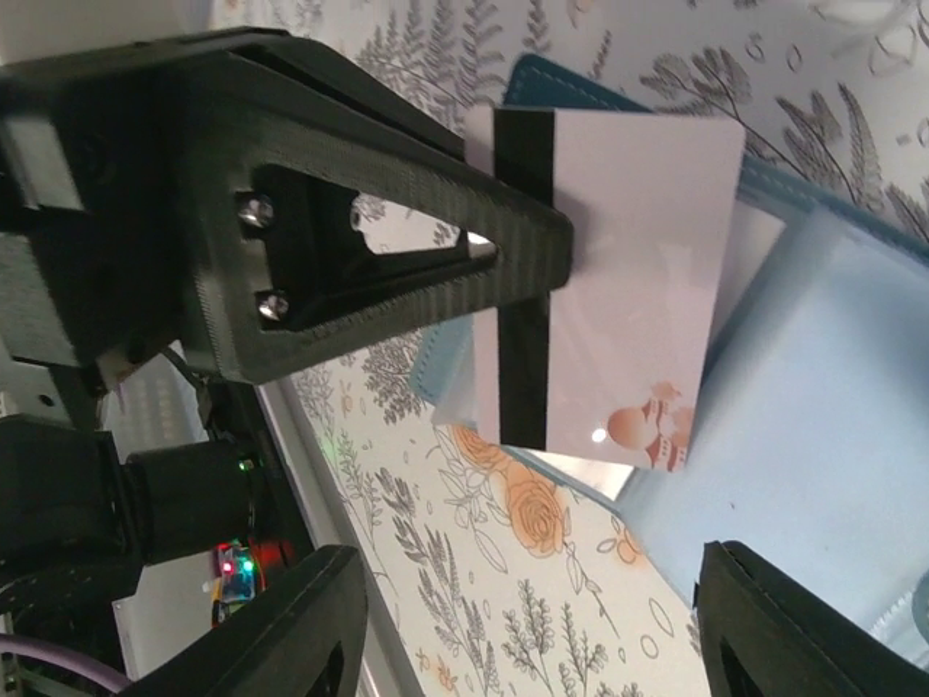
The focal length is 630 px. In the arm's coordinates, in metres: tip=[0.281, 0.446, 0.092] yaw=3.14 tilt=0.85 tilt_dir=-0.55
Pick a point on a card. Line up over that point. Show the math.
Card: at (590, 352)
Going straight down, the gripper lands at: (762, 486)
Error right in the picture ≈ -0.028 m
Error up in the picture ≈ 0.032 m
Picture right, in the arm's axes = (cos(yaw), sin(yaw)) = (cos(3.14), sin(3.14)) = (-1.000, 0.002)
Picture up, in the arm's axes = (-sin(yaw), cos(yaw)) = (-0.002, -1.000)
Move = error right * picture right + error up * picture up = -0.028 * (-1.000, 0.002) + 0.032 * (-0.002, -1.000) = (0.028, -0.032) m
Goal = tip + move = (0.281, 0.446) + (0.028, -0.032) = (0.309, 0.414) m
Distance to move = sqrt(0.028^2 + (-0.032)^2) = 0.043 m
Lined up before the move (within 0.02 m)? 0.043 >= 0.02, so no
